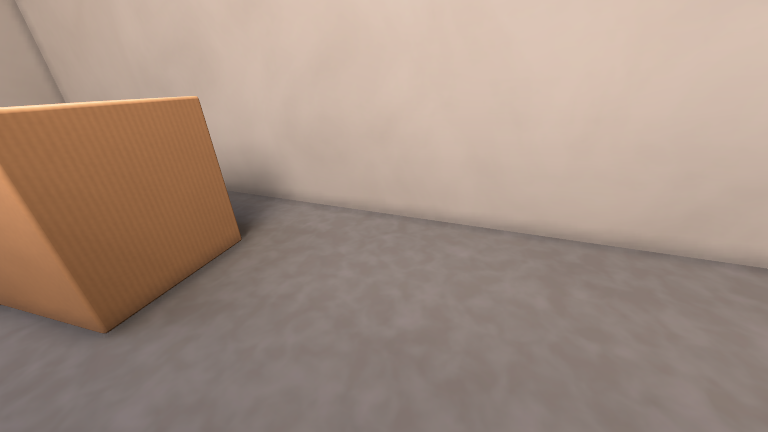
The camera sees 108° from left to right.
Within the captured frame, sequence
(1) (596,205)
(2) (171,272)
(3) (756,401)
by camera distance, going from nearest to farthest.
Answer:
(3) (756,401) → (2) (171,272) → (1) (596,205)

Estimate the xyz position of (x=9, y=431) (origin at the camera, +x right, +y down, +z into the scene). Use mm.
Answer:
(-450, 259, 340)

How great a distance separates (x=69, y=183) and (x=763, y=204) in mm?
1133

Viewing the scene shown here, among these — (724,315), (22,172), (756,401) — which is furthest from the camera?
(724,315)

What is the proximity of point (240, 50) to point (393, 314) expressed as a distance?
0.855 m

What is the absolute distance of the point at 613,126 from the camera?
1.781ft

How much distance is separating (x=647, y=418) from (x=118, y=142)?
0.823m

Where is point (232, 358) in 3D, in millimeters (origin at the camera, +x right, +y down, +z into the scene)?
(-223, 210, 416)

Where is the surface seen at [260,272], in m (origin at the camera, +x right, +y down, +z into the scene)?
(-0.265, 0.121, 0.608)

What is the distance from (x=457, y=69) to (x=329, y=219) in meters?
0.506

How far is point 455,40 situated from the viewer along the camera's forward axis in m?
0.593

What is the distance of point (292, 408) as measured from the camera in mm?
347

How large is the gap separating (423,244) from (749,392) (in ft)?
1.644

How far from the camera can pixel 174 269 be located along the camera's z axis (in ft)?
1.875

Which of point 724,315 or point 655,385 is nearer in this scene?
point 655,385

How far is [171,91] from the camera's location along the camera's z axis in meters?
1.020

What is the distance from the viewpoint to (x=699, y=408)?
0.323 metres

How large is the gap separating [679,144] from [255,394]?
80.4cm

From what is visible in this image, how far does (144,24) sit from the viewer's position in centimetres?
94.1

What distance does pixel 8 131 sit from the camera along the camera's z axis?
354mm

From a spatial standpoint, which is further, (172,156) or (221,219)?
(221,219)

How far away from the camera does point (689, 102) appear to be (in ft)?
1.598

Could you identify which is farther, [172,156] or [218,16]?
[218,16]
